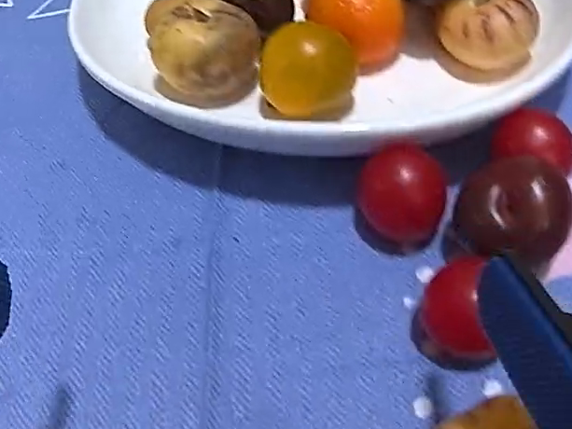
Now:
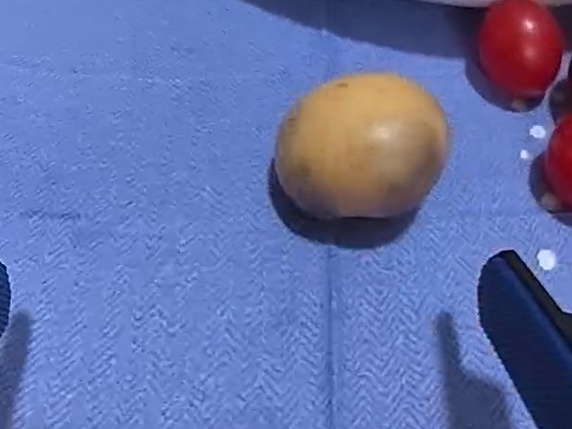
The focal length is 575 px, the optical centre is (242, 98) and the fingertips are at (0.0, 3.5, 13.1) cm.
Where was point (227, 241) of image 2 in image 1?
[114, 403]
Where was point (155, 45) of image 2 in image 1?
[62, 217]
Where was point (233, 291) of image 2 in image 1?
out of view
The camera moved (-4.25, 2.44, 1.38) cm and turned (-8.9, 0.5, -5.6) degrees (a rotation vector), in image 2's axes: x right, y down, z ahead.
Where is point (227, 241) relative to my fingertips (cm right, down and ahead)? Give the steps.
Same point in image 1: (114, 403)
Lens distortion: too large to triangulate
Depth ≈ 14.8 cm
Right of the camera = (x - centre x) × depth / focal length = (227 - 242) × 14.8 / 575 = -0.4 cm
Down from the camera = (y - centre y) × depth / focal length = (241 - 98) × 14.8 / 575 = 3.7 cm
Offset = (right, down, depth) - fingertips = (-0.4, 3.7, 14.8) - (0.0, 3.5, 13.1) = (-0.4, 0.2, 1.7) cm
Would the fingertips close on that exact spot? no
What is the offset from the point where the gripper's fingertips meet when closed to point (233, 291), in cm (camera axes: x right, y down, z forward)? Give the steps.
Same point in image 1: out of view, so can't triangulate
Depth ≈ 13.8 cm
Right of the camera ≈ -0.2 cm
Down from the camera ≈ 4.8 cm
Offset = (right, down, depth) - fingertips = (-0.2, 4.8, 13.8) - (0.0, 3.5, 13.1) = (-0.2, 1.3, 0.7) cm
Would the fingertips close on that exact spot? maybe
